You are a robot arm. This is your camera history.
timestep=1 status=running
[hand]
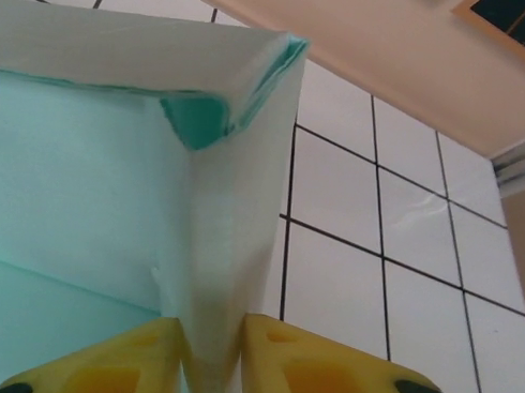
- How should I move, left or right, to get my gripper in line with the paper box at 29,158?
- left
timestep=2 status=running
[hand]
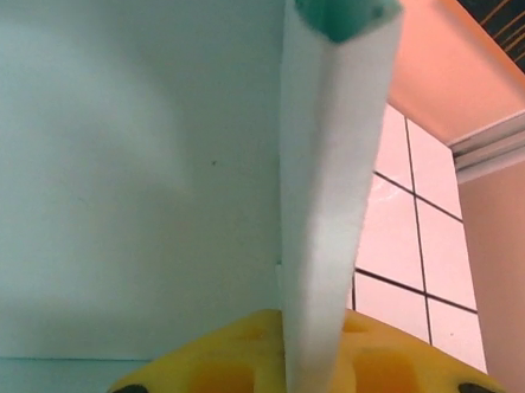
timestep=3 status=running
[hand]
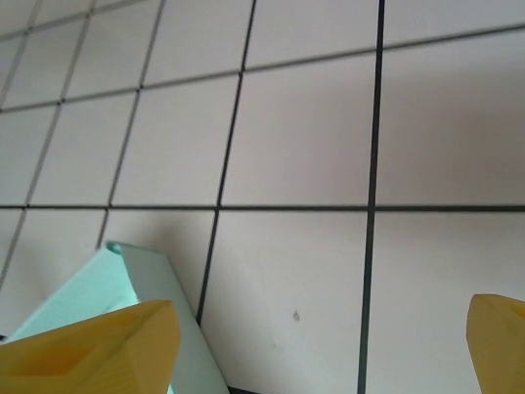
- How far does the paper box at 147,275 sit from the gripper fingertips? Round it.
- 6 inches
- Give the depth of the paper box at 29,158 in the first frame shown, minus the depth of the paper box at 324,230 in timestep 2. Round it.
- 2 inches
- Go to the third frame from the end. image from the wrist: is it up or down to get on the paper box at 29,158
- up
